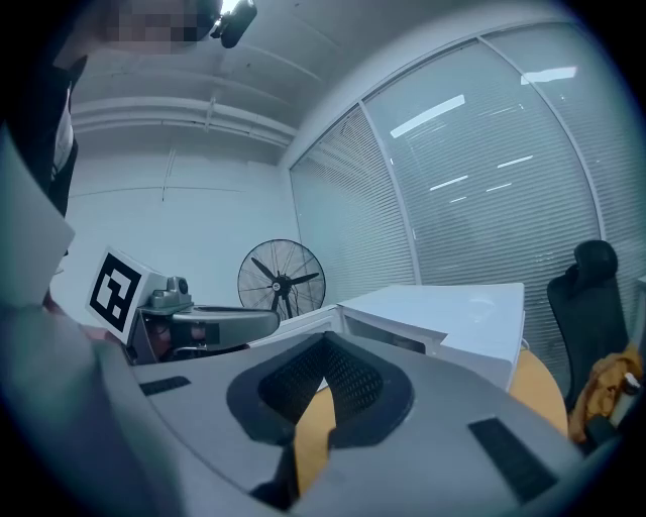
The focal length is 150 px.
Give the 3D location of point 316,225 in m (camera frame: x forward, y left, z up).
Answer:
(1.408, 0.068, 0.306)

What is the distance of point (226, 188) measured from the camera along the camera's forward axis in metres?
1.415

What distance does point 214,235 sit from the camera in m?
1.277

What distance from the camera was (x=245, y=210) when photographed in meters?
1.489

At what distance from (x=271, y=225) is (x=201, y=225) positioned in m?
0.709

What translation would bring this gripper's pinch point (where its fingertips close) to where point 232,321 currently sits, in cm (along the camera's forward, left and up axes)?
(2.1, 8.0, -0.7)

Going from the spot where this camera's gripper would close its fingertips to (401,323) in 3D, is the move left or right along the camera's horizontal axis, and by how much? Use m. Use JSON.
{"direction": "right", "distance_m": 0.151}

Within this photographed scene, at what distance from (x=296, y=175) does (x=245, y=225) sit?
0.789m

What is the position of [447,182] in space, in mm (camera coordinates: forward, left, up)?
(619, -648, 398)

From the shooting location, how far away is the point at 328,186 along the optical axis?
4.122 ft

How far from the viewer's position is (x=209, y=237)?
1.247m

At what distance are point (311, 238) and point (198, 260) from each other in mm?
1085

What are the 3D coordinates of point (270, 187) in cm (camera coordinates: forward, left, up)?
(169.3, 64.8, 85.9)

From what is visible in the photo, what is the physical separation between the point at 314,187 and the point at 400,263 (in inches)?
40.95

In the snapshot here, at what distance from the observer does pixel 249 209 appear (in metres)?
1.515

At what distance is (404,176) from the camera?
78.9 centimetres

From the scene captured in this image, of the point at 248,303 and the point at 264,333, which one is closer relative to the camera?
the point at 264,333

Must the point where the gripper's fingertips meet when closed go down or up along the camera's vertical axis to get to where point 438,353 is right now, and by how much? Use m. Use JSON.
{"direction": "down", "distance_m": 0.098}

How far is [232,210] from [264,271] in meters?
0.788

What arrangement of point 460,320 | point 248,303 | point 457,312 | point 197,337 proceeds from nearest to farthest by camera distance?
point 197,337 → point 460,320 → point 457,312 → point 248,303

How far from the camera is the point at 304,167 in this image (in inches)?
57.99

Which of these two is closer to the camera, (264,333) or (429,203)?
(264,333)

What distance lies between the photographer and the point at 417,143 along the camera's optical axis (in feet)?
2.265

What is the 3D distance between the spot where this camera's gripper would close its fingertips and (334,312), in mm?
373

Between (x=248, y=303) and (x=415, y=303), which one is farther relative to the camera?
(x=248, y=303)

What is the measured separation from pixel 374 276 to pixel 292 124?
6.390 ft

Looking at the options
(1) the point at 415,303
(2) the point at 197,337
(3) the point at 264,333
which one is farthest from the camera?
(1) the point at 415,303
